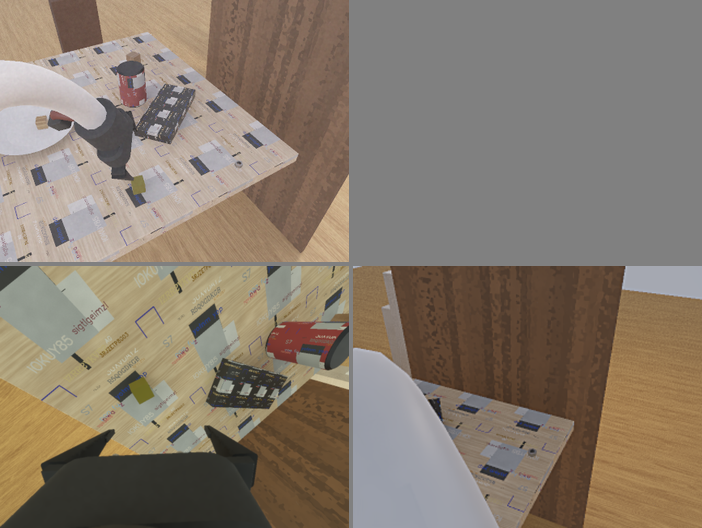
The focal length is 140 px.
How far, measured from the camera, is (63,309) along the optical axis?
147mm

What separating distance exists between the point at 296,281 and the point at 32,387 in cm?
45.8

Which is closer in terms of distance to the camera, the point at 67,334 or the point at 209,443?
the point at 67,334

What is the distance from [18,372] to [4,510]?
5.904 ft

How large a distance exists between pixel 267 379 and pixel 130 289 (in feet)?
1.045

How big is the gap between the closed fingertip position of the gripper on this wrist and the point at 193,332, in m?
0.164

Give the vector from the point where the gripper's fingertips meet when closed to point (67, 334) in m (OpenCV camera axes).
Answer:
(-0.109, -0.105, 0.020)

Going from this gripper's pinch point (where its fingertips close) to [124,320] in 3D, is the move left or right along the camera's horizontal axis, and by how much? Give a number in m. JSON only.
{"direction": "left", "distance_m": 0.049}

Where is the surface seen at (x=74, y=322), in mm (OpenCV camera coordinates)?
(-114, -85, 155)

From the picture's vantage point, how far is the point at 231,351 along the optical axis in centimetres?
26.7

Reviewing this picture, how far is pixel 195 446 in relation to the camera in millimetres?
361

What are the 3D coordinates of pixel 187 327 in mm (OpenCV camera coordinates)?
(19, -108, 210)

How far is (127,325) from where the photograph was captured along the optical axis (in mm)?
177

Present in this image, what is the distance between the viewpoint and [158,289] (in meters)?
0.173

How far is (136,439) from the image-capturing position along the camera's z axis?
0.268 meters

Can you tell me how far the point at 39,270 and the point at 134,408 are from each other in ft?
0.611

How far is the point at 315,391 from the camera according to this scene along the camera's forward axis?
2.313ft

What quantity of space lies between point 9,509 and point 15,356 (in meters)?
1.812

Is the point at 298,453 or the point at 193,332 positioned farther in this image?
the point at 298,453

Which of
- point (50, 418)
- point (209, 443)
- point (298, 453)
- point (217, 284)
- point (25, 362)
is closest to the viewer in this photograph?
point (25, 362)

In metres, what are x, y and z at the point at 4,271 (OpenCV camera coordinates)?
(-0.152, -0.112, 0.122)

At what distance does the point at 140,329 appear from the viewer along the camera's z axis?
7.31 inches

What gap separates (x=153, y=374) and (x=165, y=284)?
0.120 meters

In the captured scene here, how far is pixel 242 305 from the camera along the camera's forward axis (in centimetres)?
23.2

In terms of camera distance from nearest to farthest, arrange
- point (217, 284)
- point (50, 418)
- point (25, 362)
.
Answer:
1. point (25, 362)
2. point (217, 284)
3. point (50, 418)

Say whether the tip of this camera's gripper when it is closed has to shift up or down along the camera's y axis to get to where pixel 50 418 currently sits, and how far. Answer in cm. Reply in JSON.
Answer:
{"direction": "down", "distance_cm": 11.6}

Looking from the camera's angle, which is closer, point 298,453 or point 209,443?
point 209,443
